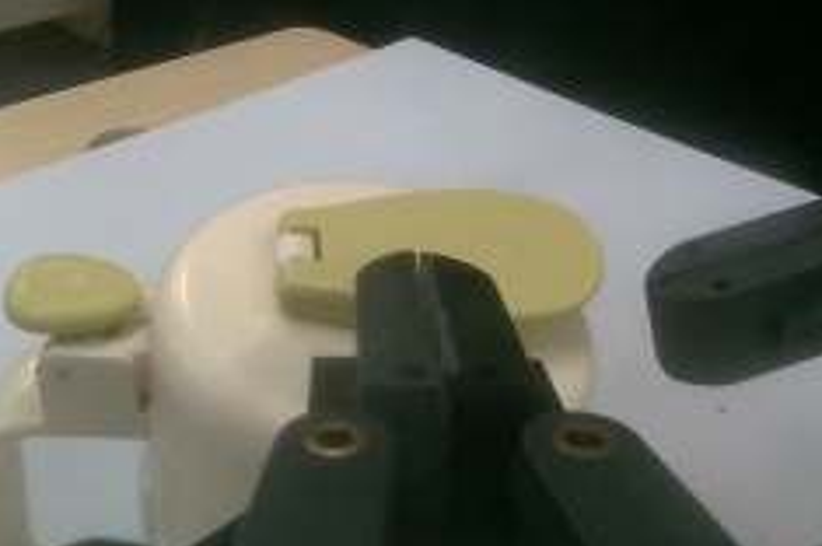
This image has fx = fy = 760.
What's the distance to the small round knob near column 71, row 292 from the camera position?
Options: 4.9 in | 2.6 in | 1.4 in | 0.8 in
4.9 in

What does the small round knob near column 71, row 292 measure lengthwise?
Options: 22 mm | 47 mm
22 mm

